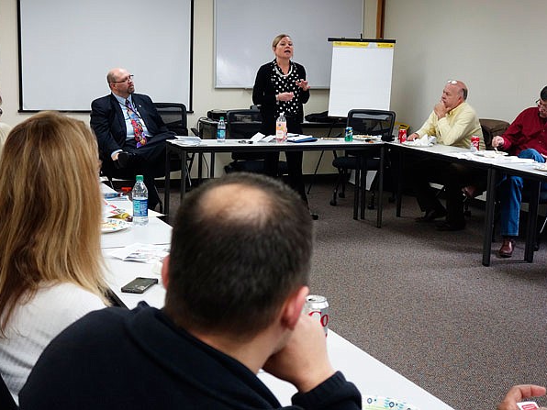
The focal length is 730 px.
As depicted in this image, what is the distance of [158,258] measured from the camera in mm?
2580

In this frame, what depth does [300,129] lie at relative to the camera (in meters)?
6.76

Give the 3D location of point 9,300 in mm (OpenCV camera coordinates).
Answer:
(-556, 201, 1549)

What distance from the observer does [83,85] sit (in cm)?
737

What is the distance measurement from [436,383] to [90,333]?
2477 mm

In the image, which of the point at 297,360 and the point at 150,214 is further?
the point at 150,214

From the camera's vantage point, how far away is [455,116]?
6.30 metres

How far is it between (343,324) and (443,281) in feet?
3.63

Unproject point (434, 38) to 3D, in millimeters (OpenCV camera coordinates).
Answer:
(1716, -1780, 7786)

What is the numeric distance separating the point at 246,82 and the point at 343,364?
655 cm

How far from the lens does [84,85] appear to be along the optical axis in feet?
24.2

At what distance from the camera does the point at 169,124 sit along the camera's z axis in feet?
22.7

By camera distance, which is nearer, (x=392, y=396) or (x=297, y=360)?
(x=297, y=360)

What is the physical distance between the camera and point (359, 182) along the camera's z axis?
6759 mm

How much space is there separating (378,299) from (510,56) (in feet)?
11.6

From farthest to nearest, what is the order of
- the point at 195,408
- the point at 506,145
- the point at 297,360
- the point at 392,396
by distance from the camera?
1. the point at 506,145
2. the point at 392,396
3. the point at 297,360
4. the point at 195,408

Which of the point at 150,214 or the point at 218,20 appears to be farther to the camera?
the point at 218,20

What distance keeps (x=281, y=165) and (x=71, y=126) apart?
5205 millimetres

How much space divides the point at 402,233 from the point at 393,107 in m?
2.87

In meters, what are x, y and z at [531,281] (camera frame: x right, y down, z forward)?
(1.68, 0.49, 4.74)

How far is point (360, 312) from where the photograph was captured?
4082 millimetres

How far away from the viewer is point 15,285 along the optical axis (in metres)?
1.57

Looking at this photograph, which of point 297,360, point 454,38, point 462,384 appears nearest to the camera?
point 297,360
